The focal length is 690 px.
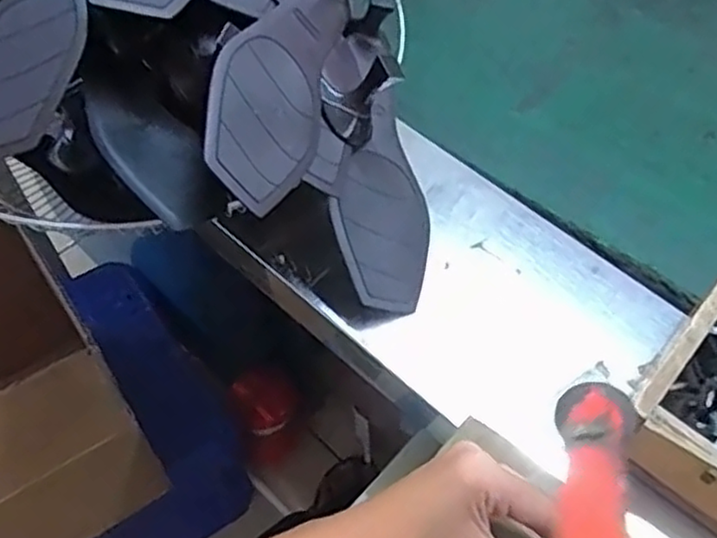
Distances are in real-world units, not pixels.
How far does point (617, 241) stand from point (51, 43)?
466 mm

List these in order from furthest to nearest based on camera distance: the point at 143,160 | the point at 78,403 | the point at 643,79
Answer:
the point at 643,79 > the point at 78,403 > the point at 143,160

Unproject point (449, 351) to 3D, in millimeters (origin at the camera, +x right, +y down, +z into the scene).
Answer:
(68, 63, 518)

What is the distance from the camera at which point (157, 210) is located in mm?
429

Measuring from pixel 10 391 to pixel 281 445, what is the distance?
2.001 ft

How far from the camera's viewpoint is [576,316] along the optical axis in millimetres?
532

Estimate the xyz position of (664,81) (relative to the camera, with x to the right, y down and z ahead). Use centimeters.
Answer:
(31.9, -19.4, 74.4)

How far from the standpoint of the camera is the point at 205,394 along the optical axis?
1116 millimetres

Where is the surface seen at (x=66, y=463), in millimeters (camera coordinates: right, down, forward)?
(-314, 209, 722)

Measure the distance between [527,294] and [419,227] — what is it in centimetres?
10.0

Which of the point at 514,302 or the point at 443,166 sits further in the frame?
the point at 443,166

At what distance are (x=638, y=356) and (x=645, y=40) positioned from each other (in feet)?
1.421

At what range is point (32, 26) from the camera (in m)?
0.439

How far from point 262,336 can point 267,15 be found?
70.1 cm

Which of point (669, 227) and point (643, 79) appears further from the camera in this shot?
point (643, 79)

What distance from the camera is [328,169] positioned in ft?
1.555

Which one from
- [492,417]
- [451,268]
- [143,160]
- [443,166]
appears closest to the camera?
[143,160]

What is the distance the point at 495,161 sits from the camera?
2.167 feet

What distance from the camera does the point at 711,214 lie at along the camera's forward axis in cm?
62.6

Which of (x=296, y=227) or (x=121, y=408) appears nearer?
(x=296, y=227)

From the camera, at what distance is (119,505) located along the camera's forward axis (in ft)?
2.801

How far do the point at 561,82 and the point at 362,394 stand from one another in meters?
0.645

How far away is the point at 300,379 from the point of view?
115.2 centimetres
